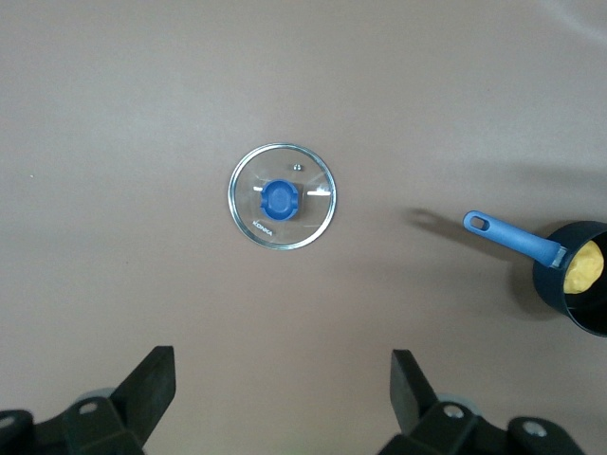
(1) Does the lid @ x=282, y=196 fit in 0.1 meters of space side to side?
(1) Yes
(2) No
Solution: (2) No
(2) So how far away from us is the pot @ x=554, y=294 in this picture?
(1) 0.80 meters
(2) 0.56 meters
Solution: (2) 0.56 meters
